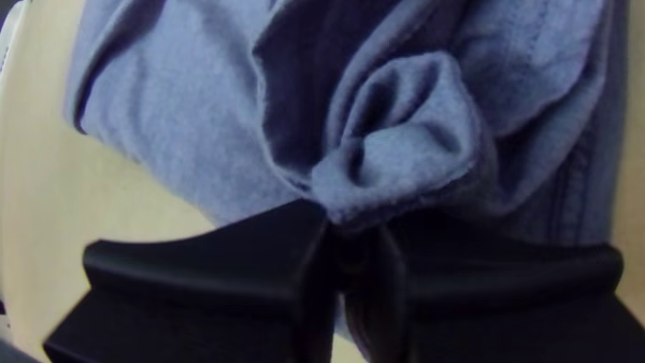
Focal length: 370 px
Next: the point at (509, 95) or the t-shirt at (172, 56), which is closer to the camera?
point at (509, 95)
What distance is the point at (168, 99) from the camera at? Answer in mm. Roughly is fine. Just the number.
129
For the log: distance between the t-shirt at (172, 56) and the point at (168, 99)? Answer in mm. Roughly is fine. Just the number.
18
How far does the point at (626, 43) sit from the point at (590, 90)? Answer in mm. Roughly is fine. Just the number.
38
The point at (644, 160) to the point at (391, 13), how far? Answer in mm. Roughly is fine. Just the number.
96
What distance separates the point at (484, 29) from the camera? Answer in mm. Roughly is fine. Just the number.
90
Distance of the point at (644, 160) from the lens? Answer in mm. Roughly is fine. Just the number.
87
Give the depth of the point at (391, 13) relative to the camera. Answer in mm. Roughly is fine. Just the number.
88
